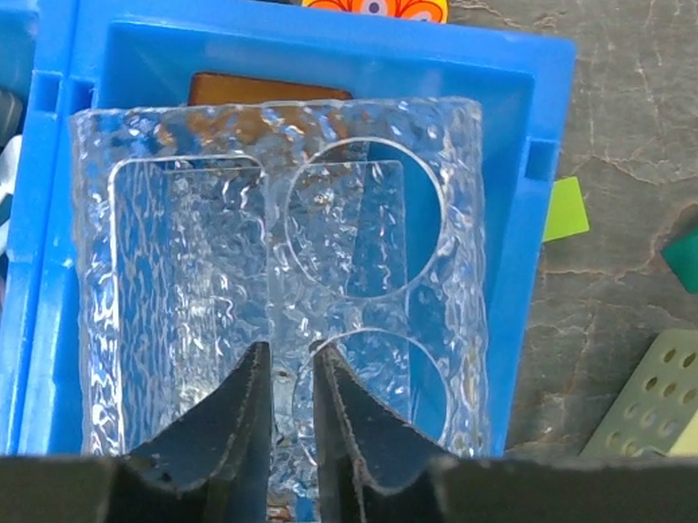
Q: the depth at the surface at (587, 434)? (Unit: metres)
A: 0.289m.
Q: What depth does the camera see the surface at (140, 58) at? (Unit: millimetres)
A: Somewhere near 194mm.
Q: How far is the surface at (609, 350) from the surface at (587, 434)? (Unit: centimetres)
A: Somewhere around 4.3cm.
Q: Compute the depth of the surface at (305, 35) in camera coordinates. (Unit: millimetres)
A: 179mm.
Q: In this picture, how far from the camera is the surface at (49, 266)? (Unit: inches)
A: 6.8in, roughly.
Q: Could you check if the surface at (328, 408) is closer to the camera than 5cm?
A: no
